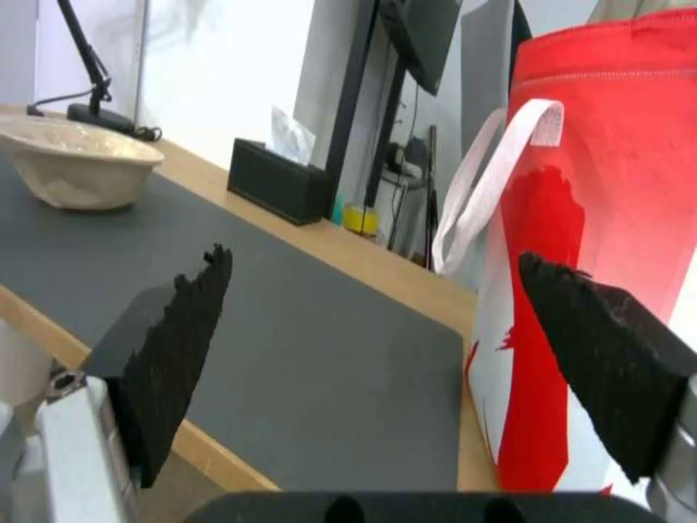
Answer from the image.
Prompt: Need depth of the takeout bag at pixel <617, 190> from the camera. Answer in cm. No need to be exact.
Response: 21 centimeters

Prompt: Is the camera closer to the spot at pixel <67, 309> than to the spot at pixel <428, 35>? Write 1 for yes and 0 for no.
Response: 1

Prompt: Which of the shallow beige bowl at pixel <72, 163> or the spot at pixel <366, 219> is the shorter distance from the camera?
Response: the shallow beige bowl at pixel <72, 163>

Prompt: What distance separates the shallow beige bowl at pixel <72, 163> from the takeout bag at pixel <617, 190> in cm? No need to be exact.
Response: 59 centimeters

Prompt: How far off is the spot at pixel <342, 82> from whoever took this picture in cm? No need to be exact.
Response: 112 centimeters

Prompt: What's the additional depth of the spot at pixel <61, 34> compared with the spot at pixel <552, 241> in cm? No need to be exact.
Response: 89 centimeters

Prompt: Tell me the distance between the camera and the spot at pixel <102, 352>. Answer in cm. No need to be exact.
Response: 8 centimeters

